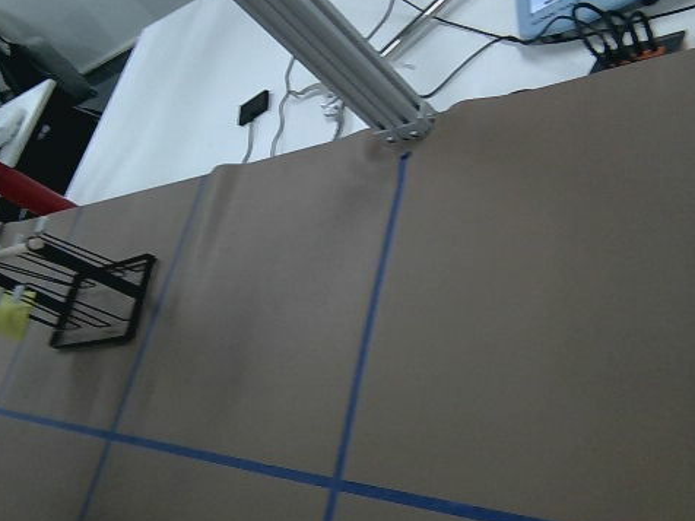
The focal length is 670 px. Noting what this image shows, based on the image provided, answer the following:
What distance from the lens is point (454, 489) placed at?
0.531m

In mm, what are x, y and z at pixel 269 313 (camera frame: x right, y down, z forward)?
(-88, 59, 759)

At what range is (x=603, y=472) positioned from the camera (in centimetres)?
46.3

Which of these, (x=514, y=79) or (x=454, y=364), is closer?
(x=454, y=364)

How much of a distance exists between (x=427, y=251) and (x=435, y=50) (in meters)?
0.385

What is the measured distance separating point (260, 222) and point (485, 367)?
0.389 m

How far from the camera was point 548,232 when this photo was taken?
575 millimetres

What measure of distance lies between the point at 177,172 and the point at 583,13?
807 mm

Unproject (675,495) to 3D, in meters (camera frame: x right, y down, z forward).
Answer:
(0.204, 0.146, 0.429)

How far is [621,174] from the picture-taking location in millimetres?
552

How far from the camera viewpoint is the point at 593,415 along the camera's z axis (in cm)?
48.4

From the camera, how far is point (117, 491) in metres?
0.781

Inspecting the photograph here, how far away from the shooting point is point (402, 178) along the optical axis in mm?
738

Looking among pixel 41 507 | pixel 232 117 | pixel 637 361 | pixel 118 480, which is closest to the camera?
pixel 637 361

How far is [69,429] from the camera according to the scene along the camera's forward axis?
2.989ft

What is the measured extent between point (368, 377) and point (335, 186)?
242 mm

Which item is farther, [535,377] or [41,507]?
[41,507]

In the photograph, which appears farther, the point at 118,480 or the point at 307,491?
the point at 118,480

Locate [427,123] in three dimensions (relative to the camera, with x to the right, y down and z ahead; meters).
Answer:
(0.086, -0.149, 0.726)

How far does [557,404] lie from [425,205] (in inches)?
10.36

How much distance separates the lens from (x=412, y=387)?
0.601m

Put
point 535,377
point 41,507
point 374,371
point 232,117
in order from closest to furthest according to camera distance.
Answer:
1. point 535,377
2. point 374,371
3. point 41,507
4. point 232,117

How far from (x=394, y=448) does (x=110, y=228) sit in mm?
745
